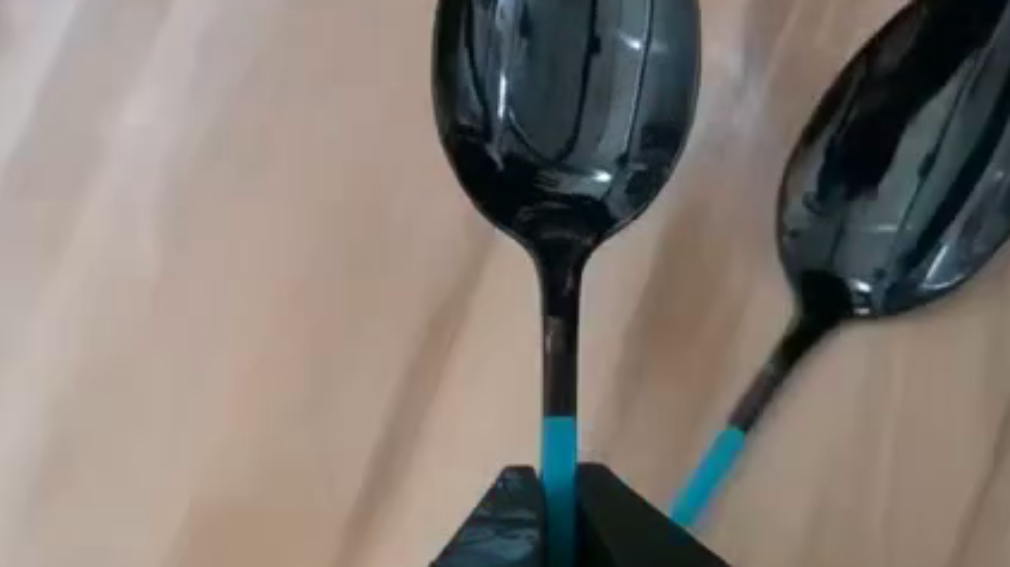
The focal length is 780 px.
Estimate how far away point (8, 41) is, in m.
0.29
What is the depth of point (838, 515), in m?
0.14
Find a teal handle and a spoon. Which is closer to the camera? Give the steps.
Teal handle: pixel (692, 498), depth ≈ 15.4 cm
Spoon: pixel (932, 135), depth ≈ 13.2 cm
Comparison: 13.2 < 15.4
Closer to the camera: spoon
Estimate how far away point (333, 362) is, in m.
0.19
